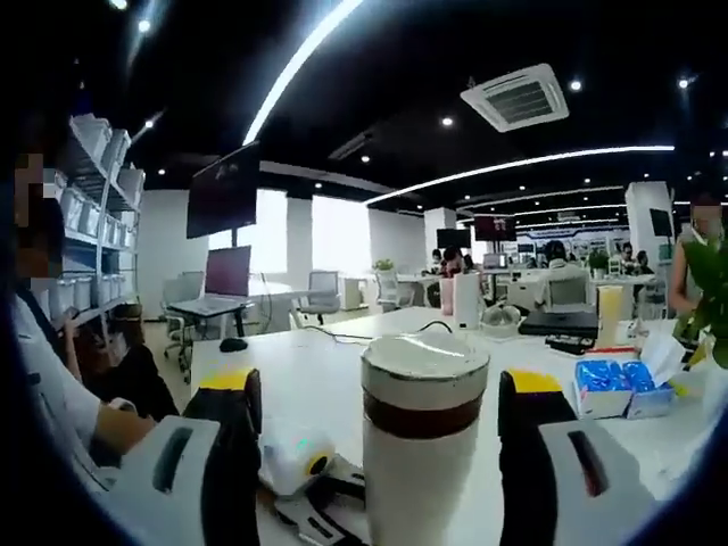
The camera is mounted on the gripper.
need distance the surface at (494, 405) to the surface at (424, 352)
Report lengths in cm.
approx 38.1 cm
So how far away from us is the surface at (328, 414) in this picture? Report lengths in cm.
36.1 cm, roughly.
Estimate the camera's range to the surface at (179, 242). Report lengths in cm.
323.1 cm.
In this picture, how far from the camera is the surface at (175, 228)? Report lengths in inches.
Its depth is about 125.3 in.
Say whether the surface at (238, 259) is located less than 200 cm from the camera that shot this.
Yes
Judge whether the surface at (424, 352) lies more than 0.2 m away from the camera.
No
